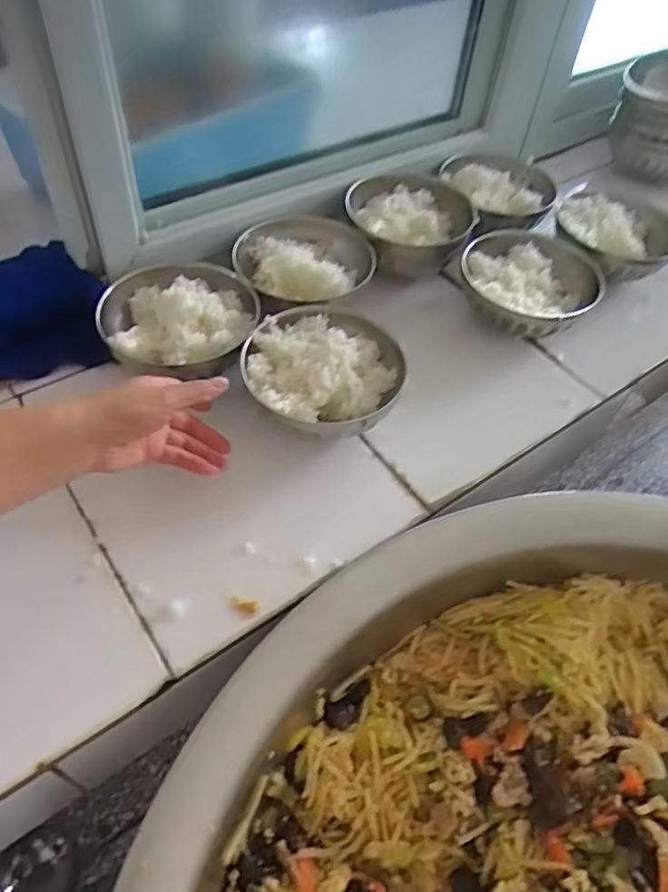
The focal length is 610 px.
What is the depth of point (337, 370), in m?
0.54
